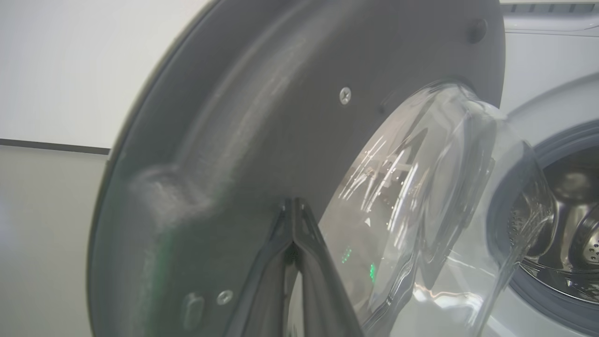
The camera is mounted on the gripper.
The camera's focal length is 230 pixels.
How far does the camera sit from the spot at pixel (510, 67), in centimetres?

32.0 centimetres

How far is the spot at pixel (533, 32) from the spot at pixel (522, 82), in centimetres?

6.8 centimetres

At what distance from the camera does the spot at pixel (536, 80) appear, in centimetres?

30.8 centimetres

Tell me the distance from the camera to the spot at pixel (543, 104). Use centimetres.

30.7 centimetres

